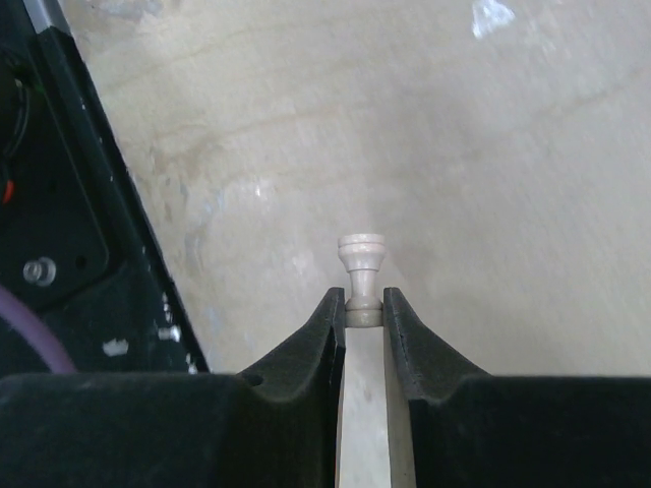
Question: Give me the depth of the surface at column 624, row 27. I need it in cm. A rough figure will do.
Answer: 16

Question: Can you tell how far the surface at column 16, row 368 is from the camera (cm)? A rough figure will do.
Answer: 23

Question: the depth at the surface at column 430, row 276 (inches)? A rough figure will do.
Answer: 7

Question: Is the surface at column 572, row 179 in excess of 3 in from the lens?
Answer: yes

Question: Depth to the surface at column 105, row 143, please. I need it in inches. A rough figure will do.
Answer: 9

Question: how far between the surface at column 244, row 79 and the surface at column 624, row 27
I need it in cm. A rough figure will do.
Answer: 16

